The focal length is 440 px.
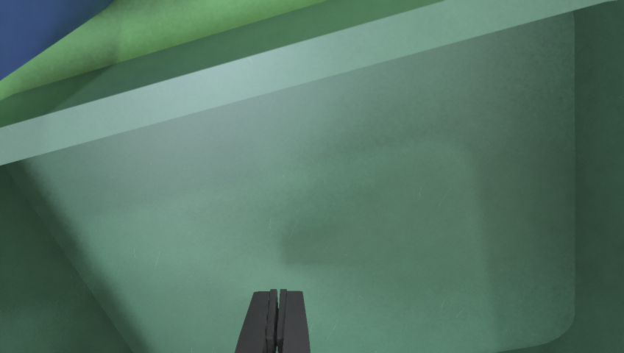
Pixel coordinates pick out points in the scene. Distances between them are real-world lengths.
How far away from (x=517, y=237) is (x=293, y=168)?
0.079 m

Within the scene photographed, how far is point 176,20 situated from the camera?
12.1cm

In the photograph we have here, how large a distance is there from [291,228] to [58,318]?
0.084 metres

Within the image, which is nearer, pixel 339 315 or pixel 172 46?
pixel 172 46

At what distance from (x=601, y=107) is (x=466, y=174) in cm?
4.0

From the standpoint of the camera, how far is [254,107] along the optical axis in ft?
0.423

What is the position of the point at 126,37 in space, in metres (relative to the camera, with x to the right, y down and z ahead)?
(-0.052, -0.039, 0.123)

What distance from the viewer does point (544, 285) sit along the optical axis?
158mm

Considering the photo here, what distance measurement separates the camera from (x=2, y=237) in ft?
0.440

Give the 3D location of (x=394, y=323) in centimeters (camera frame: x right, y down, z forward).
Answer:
(3.2, 5.7, 17.0)

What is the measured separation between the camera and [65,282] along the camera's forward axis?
0.508ft

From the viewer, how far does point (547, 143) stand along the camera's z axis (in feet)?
0.432

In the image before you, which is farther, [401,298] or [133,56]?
[401,298]

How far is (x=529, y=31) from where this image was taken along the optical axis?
0.382 ft

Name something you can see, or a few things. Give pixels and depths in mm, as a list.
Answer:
- tray (329, 184): 141 mm

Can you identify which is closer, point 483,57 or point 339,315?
point 483,57

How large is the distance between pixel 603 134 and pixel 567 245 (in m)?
0.050

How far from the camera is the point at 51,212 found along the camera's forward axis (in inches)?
5.88
